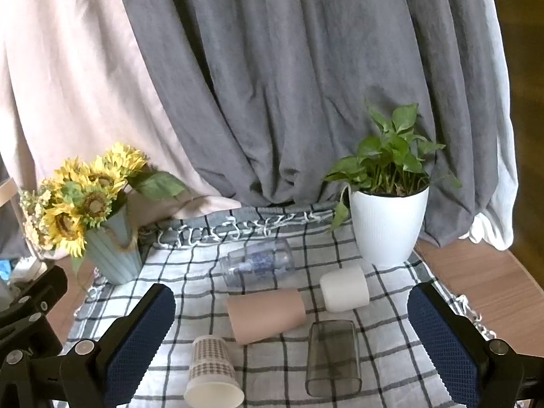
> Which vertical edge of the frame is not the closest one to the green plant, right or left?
left
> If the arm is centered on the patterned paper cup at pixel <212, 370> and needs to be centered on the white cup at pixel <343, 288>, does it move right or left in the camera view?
right
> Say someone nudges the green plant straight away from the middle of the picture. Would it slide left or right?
right
